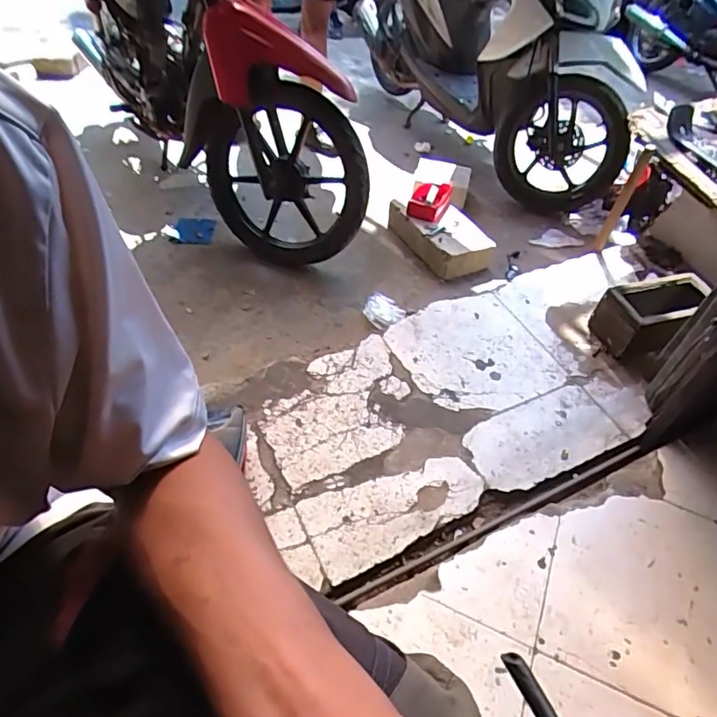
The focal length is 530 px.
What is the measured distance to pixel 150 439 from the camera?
1.040 feet

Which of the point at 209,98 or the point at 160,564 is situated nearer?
the point at 160,564

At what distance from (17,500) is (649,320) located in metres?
1.415

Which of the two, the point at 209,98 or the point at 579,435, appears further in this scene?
the point at 209,98

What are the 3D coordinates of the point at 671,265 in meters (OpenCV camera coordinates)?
(0.947, -0.282, 1.604)

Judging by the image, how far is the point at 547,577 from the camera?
96.7 centimetres

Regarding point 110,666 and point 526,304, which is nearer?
point 110,666

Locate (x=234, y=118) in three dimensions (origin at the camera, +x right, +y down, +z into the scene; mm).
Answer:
(-346, -670, 1490)

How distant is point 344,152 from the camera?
1435 mm

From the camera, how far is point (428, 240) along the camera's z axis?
1.696 m

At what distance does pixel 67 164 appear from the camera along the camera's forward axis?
0.736 feet

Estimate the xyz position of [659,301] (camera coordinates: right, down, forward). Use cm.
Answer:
(80.6, -15.4, 142.1)

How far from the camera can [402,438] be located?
3.931ft

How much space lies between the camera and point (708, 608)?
3.103ft

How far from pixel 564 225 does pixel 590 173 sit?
0.216m

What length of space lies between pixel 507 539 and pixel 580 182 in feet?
4.737

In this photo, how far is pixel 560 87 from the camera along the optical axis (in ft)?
6.013

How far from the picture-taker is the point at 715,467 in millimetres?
1137

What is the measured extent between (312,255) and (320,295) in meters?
0.154

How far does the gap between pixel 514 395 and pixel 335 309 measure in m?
0.585

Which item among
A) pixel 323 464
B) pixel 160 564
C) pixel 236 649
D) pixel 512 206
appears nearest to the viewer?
pixel 236 649

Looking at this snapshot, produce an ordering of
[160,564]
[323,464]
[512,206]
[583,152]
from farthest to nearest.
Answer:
[512,206] → [583,152] → [323,464] → [160,564]

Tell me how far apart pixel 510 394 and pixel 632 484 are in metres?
0.327
